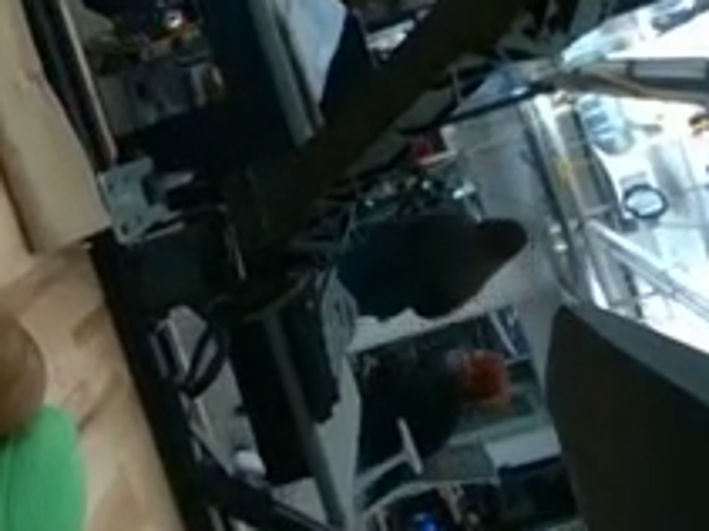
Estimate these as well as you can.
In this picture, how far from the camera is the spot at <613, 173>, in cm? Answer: 441.5 centimetres.
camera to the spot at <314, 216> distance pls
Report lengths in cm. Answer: About 68.7 centimetres from the camera.
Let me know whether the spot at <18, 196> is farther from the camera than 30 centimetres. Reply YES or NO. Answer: YES
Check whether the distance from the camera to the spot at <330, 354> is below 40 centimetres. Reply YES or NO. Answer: NO
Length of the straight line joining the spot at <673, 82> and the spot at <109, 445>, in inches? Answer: Best guess: 157.2 inches.
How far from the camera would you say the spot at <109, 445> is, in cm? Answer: That's 58.9 centimetres.
